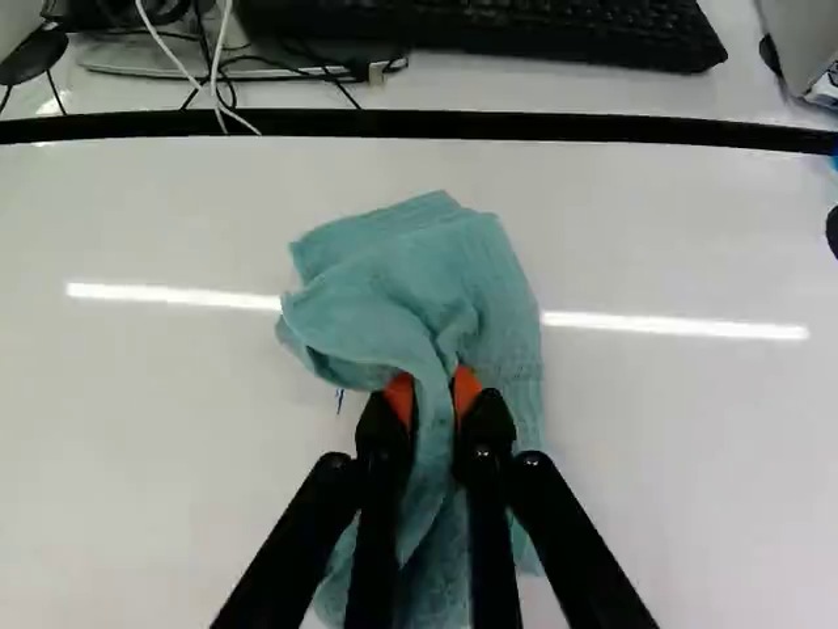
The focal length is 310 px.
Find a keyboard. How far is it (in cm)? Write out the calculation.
Location: (668, 36)
Edges: (288, 36), (718, 36)
Size in pixels = 718 - 288 = 430 px
Actual size ≈ 40.1 cm
Distance from the camera = focal length × actual size / size in pixels = 310 × 40.1 / 430 = 28.9 cm
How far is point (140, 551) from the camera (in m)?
0.182
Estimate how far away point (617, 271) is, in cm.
23.7
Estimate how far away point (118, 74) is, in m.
0.299
